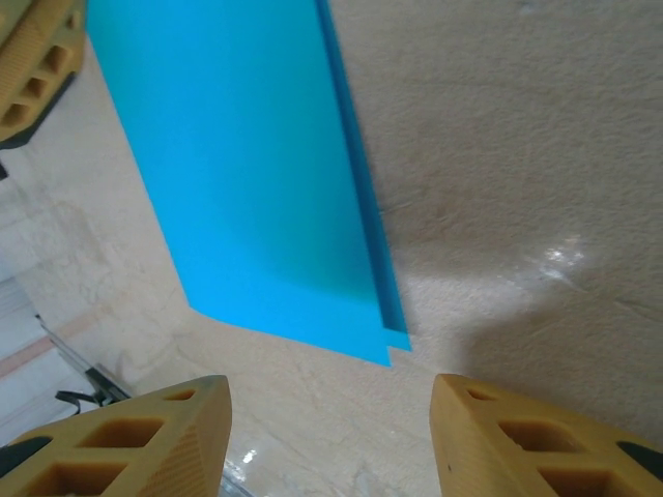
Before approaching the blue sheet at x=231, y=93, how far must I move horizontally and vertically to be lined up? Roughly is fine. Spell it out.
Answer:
Left by three centimetres; up by six centimetres.
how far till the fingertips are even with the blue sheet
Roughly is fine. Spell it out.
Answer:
Four centimetres.
